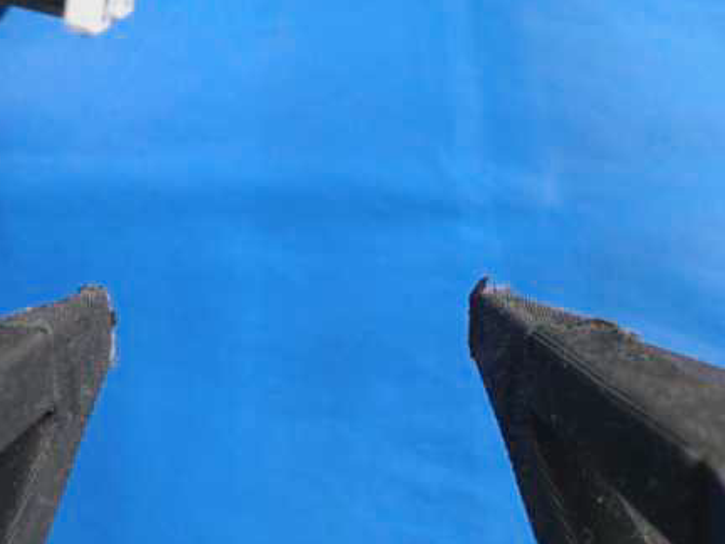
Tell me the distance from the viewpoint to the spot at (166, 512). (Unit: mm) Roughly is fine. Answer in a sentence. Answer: The distance from the camera to the spot at (166, 512) is 320 mm.
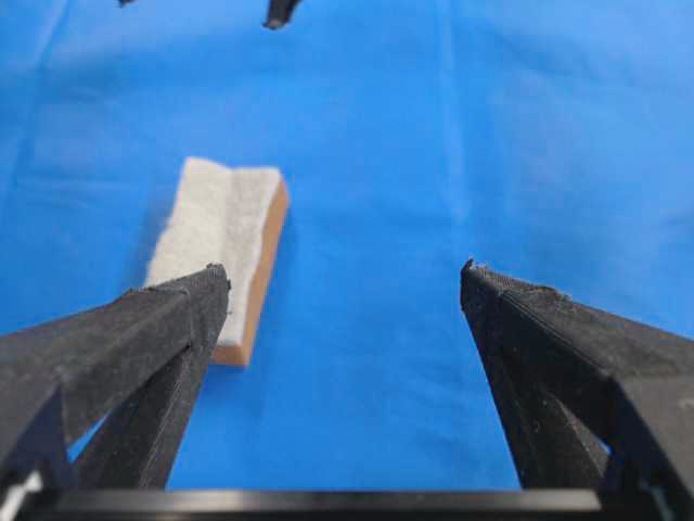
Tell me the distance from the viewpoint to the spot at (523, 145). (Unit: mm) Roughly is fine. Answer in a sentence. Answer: The distance from the camera to the spot at (523, 145) is 422 mm.
